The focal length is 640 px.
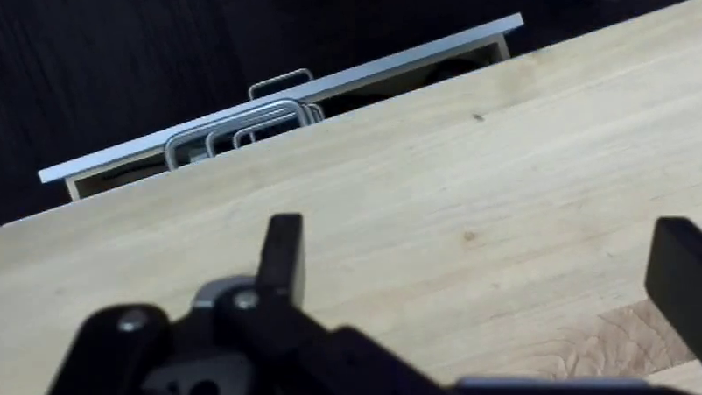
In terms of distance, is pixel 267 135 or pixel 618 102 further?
pixel 267 135

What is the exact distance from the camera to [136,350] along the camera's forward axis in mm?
101

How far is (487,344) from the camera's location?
364 mm

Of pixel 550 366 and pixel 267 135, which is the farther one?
pixel 267 135

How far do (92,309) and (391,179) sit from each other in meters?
0.18

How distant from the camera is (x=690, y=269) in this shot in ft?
0.46

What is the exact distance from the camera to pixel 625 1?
1118 mm

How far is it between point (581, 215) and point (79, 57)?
3.390 ft

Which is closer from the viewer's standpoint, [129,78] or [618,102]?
[618,102]

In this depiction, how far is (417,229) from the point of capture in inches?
14.01

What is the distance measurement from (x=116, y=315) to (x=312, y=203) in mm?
248

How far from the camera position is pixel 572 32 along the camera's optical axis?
1.14 metres

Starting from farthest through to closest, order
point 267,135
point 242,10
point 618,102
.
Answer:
point 242,10 → point 267,135 → point 618,102

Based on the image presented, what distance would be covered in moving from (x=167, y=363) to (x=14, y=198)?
3.977 ft

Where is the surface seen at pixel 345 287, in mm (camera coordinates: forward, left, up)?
(359, 3, -50)

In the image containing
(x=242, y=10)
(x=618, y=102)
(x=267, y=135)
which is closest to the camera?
(x=618, y=102)

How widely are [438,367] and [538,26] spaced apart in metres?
0.92

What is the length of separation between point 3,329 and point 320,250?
0.589 ft

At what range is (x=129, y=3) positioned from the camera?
113.6 cm

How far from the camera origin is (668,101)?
1.151ft

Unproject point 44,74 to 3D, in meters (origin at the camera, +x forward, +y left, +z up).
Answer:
(1.149, 0.549, 0.222)

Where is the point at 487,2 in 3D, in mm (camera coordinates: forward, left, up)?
(1136, -245, 350)

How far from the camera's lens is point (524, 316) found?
14.25 inches
